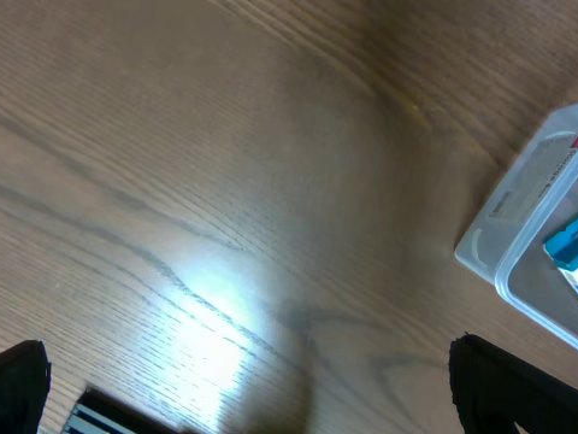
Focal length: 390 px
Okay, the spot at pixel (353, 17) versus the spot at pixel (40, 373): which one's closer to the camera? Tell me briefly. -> Closer: the spot at pixel (40, 373)
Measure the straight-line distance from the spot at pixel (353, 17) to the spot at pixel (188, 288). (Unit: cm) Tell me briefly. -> That's roughly 29.1 centimeters.
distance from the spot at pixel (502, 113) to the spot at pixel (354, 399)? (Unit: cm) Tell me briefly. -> roughly 30.4 centimeters
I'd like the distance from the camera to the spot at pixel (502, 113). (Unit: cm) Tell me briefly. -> Somewhere near 36.7 centimeters.
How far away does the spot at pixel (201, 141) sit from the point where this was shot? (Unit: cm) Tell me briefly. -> That's 35.6 centimeters.
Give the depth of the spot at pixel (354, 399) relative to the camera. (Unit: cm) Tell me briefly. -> That's 39.2 centimeters.
